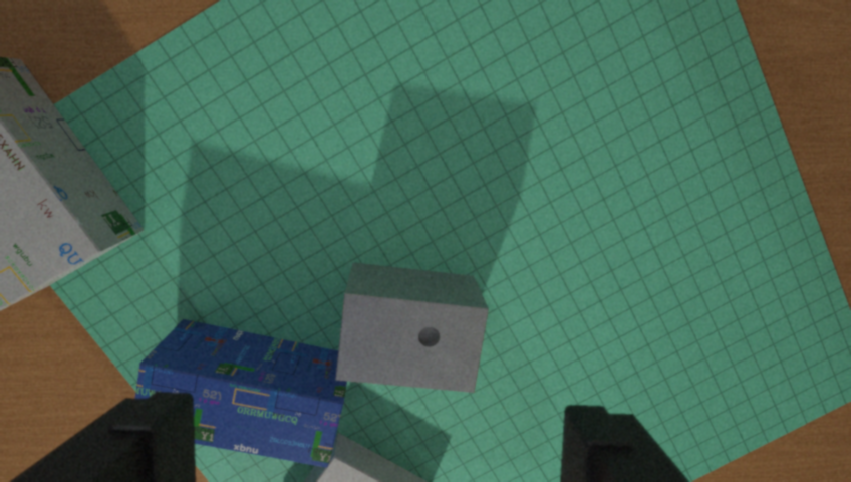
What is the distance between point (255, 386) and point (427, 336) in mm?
92 mm

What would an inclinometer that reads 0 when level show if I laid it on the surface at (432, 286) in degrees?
90°

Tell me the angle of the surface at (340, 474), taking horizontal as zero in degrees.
0°

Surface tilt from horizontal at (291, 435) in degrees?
0°

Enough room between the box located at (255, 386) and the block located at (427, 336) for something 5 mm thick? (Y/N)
Y

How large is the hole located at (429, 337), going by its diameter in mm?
11 mm

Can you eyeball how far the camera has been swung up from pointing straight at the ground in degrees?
15°

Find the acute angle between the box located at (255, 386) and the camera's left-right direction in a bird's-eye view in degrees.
14°

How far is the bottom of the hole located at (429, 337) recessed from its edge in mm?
7 mm

